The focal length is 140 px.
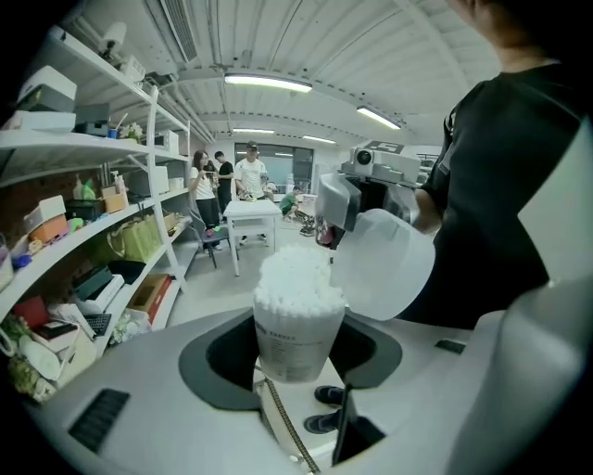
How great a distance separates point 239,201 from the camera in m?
1.854

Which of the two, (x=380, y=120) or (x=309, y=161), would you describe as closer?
(x=380, y=120)

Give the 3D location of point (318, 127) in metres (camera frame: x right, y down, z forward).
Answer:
(0.778, -3.453, 3.642)

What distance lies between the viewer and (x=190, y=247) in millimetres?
1785

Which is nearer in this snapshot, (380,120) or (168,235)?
(168,235)

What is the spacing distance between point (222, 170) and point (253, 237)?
5.168ft

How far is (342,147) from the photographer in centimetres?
525.7

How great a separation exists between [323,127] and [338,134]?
0.674 meters

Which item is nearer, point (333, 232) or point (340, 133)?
point (333, 232)

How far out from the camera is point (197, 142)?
3.248m

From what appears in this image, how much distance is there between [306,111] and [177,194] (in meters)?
3.482

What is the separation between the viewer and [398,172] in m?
0.131

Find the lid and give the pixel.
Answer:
[385,265]

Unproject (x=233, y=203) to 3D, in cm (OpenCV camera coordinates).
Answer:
(-79.1, -46.3, 173.2)

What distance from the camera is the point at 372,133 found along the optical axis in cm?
351.4

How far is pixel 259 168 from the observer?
6.541 ft

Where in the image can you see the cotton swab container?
[295,339]

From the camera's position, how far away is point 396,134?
3.047 metres

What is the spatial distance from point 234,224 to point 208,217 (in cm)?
64.3
